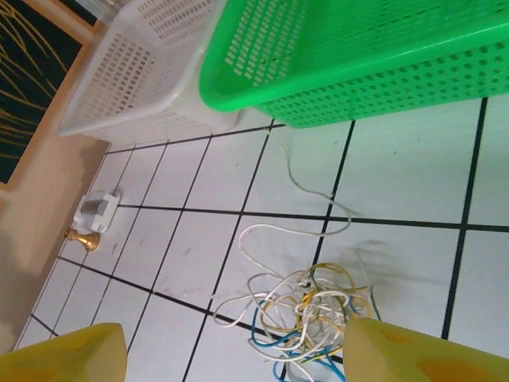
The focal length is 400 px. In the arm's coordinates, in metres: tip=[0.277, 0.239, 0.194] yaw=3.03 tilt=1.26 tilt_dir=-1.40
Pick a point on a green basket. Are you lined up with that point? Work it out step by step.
Green basket: pixel (327, 37)
Going straight down, the gripper lands: below the image
Error right in the image ≈ 0.001 m
Error up in the image ≈ 0.357 m
Image right, in the arm's axes = (cos(yaw), sin(yaw)) = (cos(3.03), sin(3.03)) = (-0.994, 0.111)
Image up, in the arm's axes = (-sin(yaw), cos(yaw)) = (-0.111, -0.994)
Move = error right × image right + error up × image up = 0.001 × (-0.994, 0.111) + 0.357 × (-0.111, -0.994) = (-0.041, -0.355) m
New position = tip + move = (0.277, 0.239) + (-0.041, -0.355) = (0.236, -0.116) m
Length of the move = √((-0.041)² + (-0.355)²) = 0.357 m
Lined up (within 0.02 m)? 0.357 ≥ 0.02, so no
